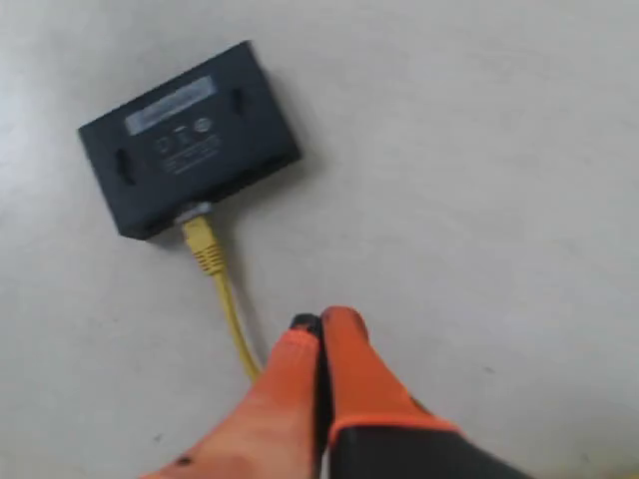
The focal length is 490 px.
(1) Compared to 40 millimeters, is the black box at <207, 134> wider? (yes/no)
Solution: Yes.
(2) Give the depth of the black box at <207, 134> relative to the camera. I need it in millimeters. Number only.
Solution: 207
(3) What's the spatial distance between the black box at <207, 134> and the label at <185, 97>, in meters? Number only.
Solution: 0.019
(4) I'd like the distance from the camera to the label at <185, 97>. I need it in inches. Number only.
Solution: 8.3
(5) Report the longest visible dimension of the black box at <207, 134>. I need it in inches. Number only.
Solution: 3.2
